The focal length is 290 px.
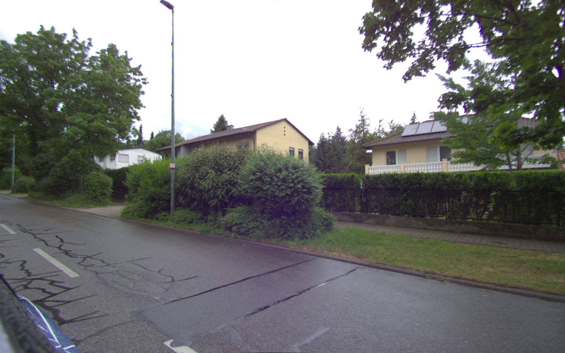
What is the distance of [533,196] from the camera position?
829 centimetres

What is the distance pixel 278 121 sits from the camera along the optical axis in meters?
36.8

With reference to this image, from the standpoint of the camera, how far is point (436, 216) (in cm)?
969

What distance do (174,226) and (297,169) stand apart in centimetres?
537

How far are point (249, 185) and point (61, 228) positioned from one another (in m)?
6.86

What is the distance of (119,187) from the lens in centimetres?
2461

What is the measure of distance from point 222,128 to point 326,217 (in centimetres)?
5443

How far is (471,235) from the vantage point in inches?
340

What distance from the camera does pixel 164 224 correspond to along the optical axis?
37.5 ft

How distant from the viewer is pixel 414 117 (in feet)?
148

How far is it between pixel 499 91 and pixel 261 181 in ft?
18.8

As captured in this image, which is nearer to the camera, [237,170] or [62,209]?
[237,170]

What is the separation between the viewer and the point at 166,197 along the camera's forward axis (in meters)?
11.9

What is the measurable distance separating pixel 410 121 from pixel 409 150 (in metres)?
23.3

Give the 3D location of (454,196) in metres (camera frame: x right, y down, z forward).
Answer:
(5.78, 0.65, 9.61)

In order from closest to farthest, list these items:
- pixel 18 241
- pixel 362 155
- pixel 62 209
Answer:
pixel 18 241
pixel 62 209
pixel 362 155

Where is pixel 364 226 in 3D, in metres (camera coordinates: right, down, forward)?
(3.12, 1.77, 10.57)

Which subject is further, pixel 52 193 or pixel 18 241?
pixel 52 193

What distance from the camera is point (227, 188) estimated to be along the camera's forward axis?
9.65 m

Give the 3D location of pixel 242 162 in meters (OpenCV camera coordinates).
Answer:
(-1.29, -0.45, 10.73)

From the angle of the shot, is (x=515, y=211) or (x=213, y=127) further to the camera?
(x=213, y=127)

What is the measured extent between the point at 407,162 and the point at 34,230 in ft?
81.3

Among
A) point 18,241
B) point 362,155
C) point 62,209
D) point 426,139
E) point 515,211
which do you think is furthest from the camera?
point 362,155
